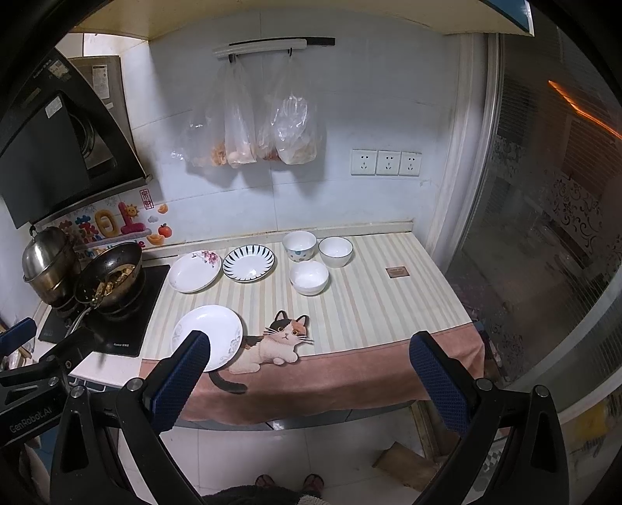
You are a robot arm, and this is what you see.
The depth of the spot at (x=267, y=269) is 77.2 centimetres.
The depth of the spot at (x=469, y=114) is 49.8 centimetres.
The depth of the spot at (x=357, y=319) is 63.0 centimetres.
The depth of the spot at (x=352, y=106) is 59.9 centimetres.
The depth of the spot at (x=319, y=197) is 80.8 centimetres.
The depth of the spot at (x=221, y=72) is 45.9 centimetres.
